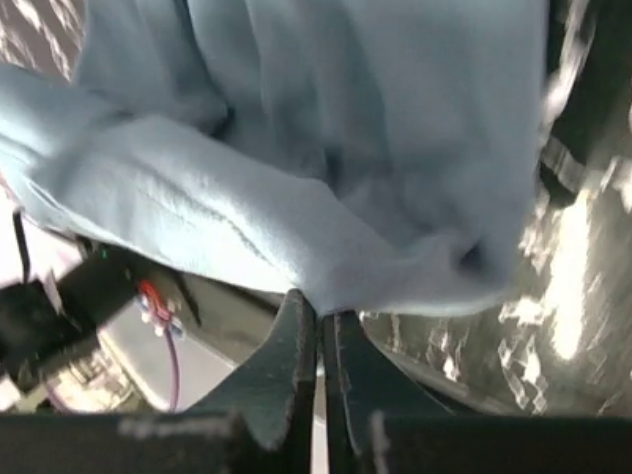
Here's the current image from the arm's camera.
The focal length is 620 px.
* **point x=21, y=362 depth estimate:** 531 mm
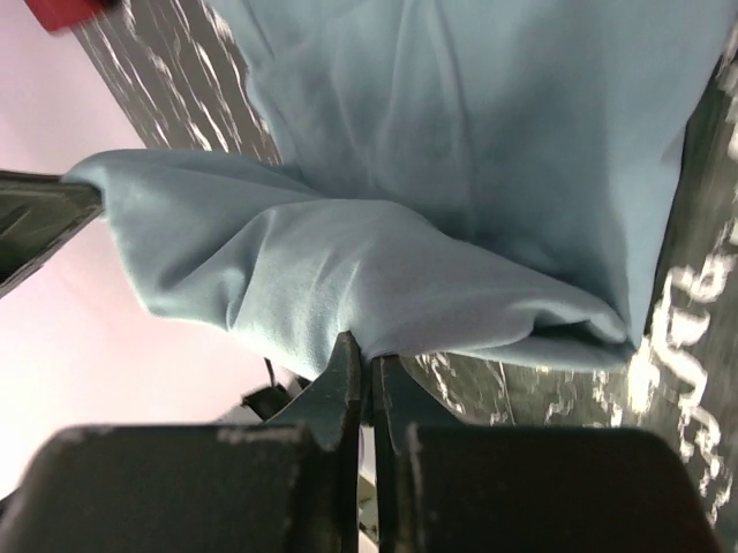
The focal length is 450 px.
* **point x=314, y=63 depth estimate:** 293 mm
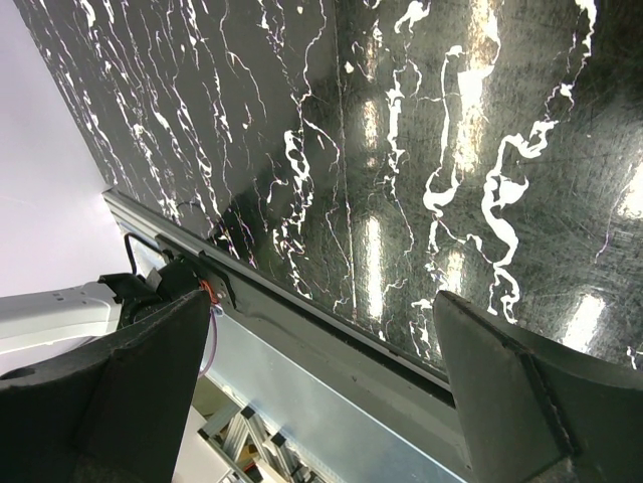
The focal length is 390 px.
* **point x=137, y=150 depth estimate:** 553 mm
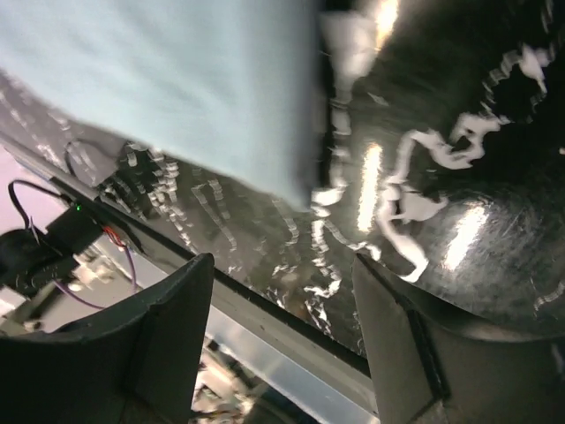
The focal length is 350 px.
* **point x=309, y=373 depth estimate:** 447 mm
